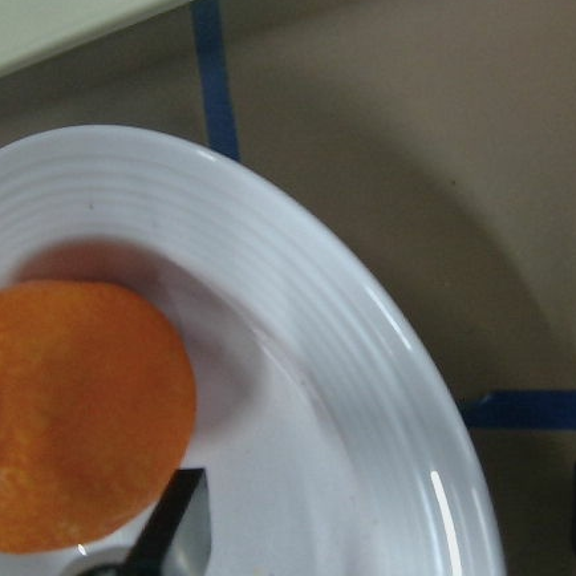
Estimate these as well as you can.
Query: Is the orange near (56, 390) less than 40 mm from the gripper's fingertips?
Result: No.
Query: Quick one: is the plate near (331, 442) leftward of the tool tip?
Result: Yes.
